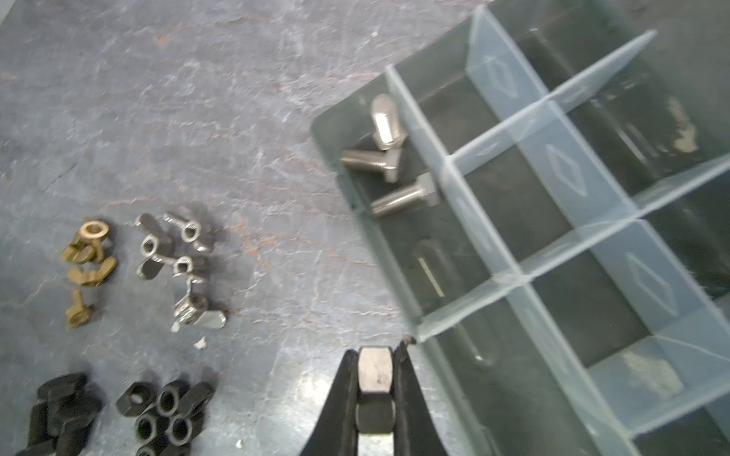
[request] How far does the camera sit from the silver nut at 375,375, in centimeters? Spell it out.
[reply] eight centimetres
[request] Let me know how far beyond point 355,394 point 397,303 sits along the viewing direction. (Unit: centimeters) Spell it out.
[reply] ten centimetres
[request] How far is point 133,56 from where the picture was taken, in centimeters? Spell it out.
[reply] twenty-nine centimetres
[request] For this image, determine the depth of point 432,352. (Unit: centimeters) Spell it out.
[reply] nineteen centimetres
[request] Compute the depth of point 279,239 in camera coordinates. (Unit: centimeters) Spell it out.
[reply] twenty-two centimetres
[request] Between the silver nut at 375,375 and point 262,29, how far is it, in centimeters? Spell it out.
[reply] thirty-one centimetres
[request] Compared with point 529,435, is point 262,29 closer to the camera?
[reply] nope
